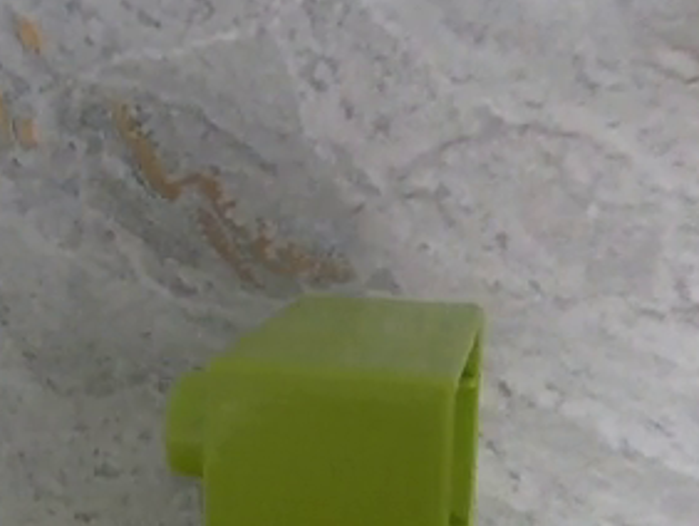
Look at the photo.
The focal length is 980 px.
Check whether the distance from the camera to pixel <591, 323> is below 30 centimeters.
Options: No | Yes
Yes
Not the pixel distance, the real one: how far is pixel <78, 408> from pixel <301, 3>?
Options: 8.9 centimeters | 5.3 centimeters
5.3 centimeters
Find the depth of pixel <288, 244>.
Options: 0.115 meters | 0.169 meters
0.115 meters
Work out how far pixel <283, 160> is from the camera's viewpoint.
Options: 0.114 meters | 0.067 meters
0.114 meters
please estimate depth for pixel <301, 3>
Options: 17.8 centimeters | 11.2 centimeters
11.2 centimeters
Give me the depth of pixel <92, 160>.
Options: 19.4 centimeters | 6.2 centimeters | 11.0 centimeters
11.0 centimeters
